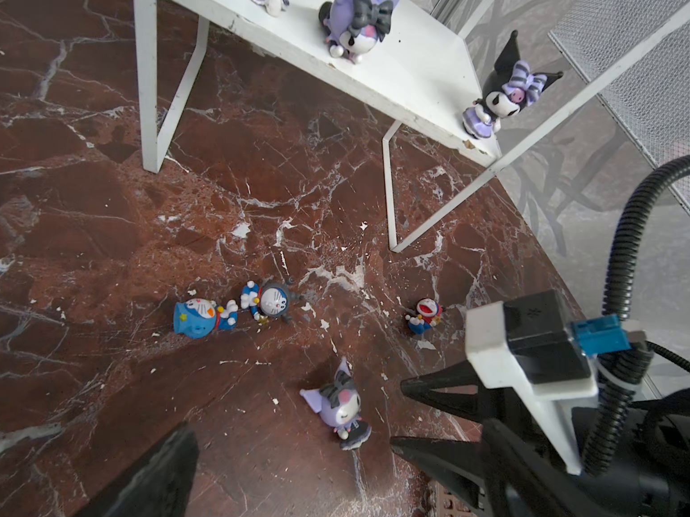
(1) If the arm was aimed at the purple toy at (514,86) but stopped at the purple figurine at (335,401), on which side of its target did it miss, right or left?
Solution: left
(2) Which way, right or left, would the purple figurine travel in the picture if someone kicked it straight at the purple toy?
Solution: right
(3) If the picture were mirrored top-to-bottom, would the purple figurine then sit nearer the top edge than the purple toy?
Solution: yes
